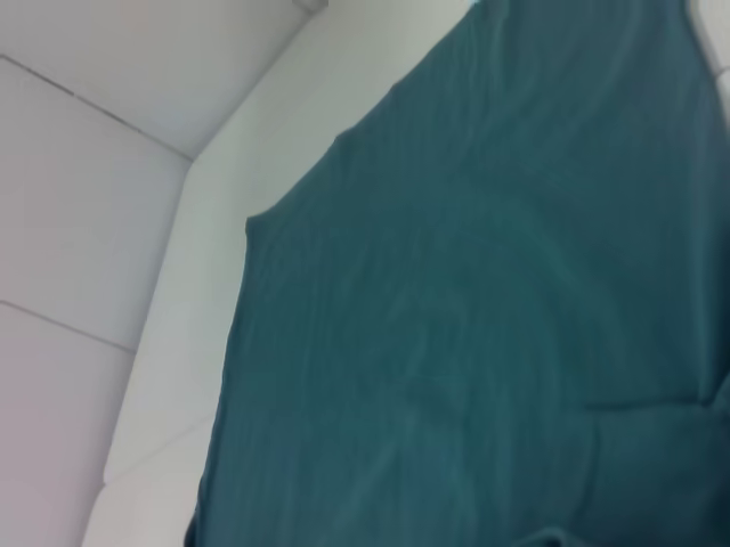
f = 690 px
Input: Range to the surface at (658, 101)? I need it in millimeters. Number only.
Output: 372
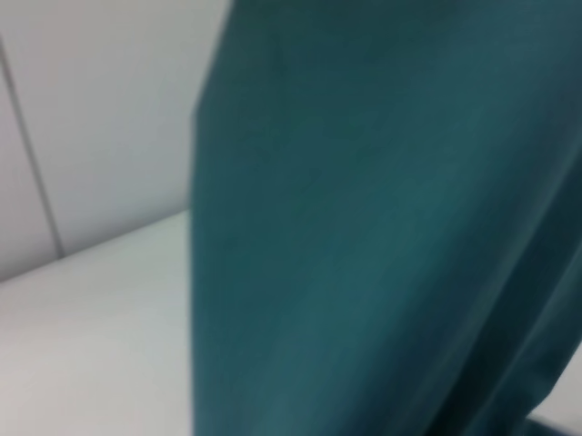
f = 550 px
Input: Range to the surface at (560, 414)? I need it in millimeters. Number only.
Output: 303
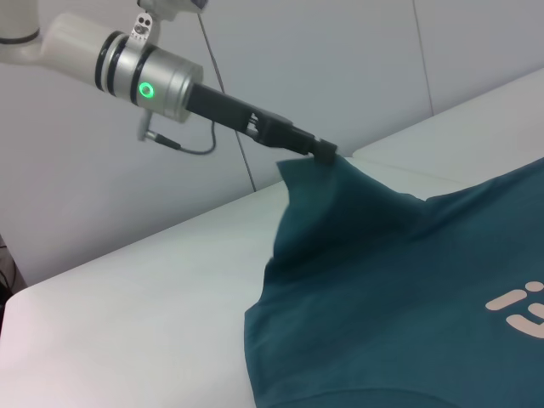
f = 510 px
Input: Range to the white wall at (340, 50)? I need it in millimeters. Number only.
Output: 902
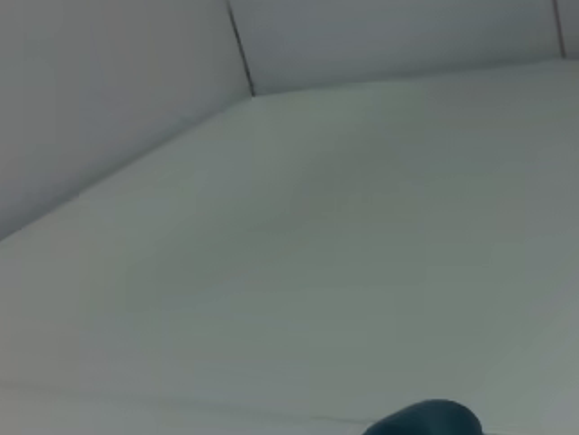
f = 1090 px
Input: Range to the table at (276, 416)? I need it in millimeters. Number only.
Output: 546
